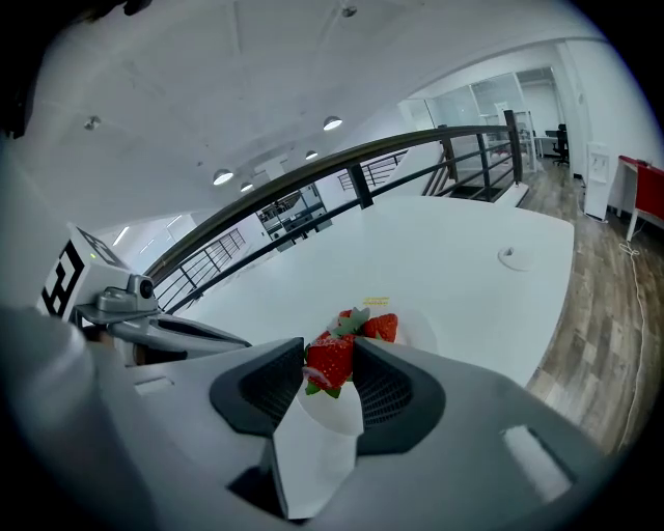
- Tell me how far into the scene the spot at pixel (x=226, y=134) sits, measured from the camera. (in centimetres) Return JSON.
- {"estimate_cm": 277.5}
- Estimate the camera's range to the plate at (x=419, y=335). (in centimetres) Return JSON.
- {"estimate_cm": 14.0}
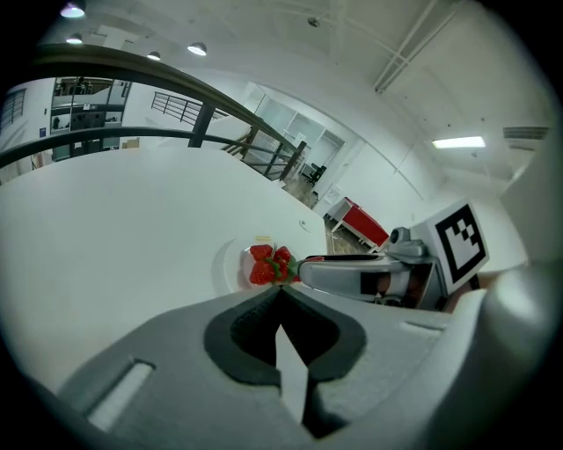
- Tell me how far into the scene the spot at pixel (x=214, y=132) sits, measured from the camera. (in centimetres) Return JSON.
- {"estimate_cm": 216.7}
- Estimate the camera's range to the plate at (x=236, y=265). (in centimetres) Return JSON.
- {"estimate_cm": 17.3}
